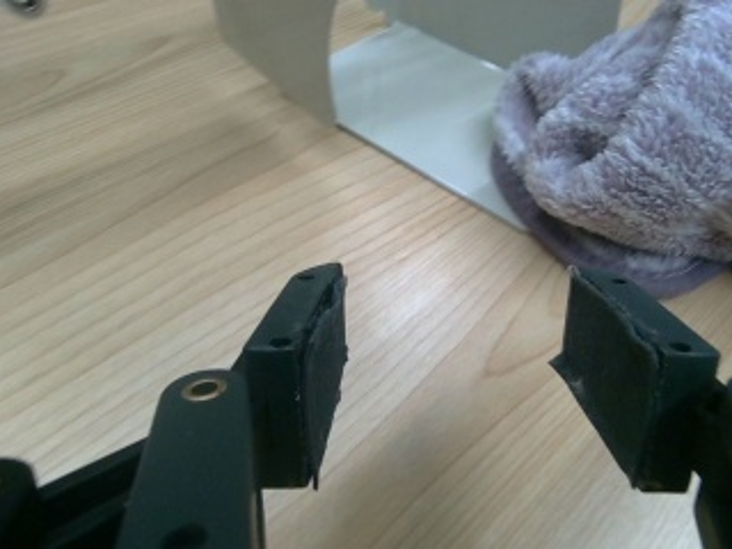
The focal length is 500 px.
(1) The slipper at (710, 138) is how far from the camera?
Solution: 0.138 m
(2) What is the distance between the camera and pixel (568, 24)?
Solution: 0.210 m
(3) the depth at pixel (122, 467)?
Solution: 0.065 m
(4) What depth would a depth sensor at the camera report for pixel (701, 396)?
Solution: 0.065 m
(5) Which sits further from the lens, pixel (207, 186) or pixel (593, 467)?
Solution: Pixel (207, 186)
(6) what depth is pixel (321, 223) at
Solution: 0.174 m
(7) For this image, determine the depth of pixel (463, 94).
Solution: 0.224 m
